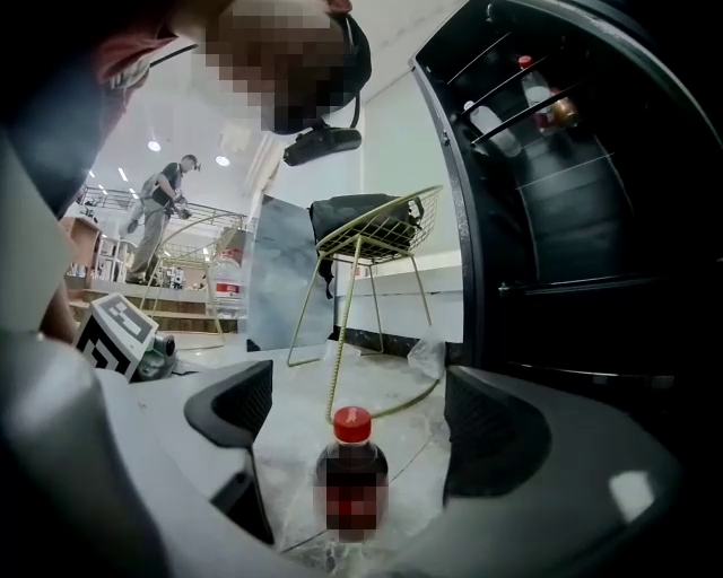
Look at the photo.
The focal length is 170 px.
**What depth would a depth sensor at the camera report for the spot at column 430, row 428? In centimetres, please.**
24.8

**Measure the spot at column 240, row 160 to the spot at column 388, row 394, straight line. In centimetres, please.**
590.7

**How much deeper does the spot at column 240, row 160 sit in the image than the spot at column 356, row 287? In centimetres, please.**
262.7

